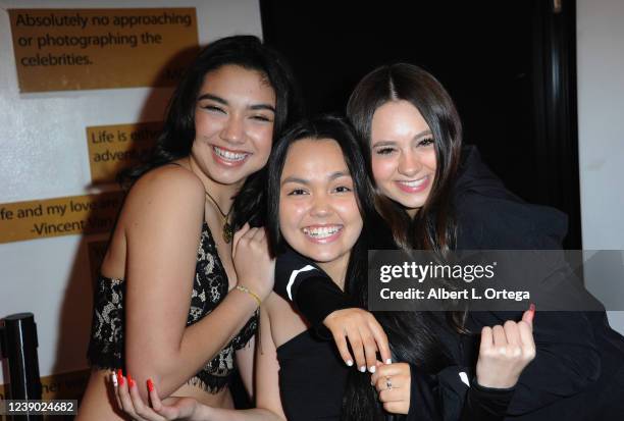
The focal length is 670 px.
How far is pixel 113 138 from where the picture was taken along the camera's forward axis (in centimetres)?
263

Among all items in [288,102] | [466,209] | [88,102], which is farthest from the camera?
[88,102]

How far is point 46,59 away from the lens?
250 centimetres

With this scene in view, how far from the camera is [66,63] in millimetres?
2535

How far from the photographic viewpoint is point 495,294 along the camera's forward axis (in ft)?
4.73

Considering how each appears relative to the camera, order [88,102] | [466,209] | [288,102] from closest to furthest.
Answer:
[466,209] < [288,102] < [88,102]

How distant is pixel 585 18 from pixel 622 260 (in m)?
1.05

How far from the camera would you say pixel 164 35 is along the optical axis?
2.68 m

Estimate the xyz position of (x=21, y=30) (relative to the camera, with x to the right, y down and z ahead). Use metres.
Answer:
(-1.06, -0.66, 2.46)

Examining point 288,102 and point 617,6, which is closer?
point 288,102

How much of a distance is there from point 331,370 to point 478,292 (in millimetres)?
395

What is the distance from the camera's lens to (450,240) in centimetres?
153

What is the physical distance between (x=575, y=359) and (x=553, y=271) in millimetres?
181

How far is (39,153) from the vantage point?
253 centimetres

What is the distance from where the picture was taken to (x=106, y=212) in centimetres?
264

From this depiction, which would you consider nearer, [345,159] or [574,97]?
[345,159]

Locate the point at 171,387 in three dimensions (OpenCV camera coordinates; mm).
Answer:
(-315, 398, 1504)

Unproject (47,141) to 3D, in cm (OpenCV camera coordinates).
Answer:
(-100, -26, 254)

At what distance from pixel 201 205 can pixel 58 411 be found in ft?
2.51

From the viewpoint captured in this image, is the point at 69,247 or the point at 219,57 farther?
the point at 69,247

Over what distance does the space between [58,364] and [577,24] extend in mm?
2551

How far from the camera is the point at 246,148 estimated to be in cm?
170

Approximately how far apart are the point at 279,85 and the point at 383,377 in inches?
31.5
